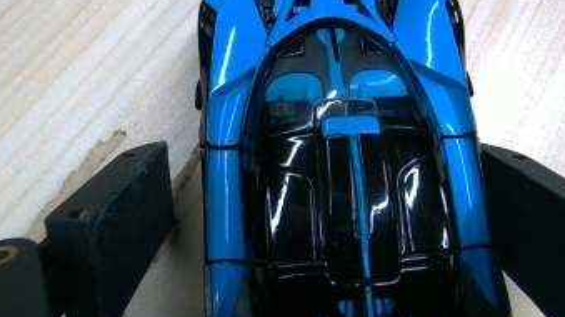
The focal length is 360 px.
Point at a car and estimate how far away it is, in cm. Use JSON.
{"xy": [350, 249], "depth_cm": 6.4}
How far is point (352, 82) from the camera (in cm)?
8.5
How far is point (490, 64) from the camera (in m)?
0.11
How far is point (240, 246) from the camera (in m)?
0.07
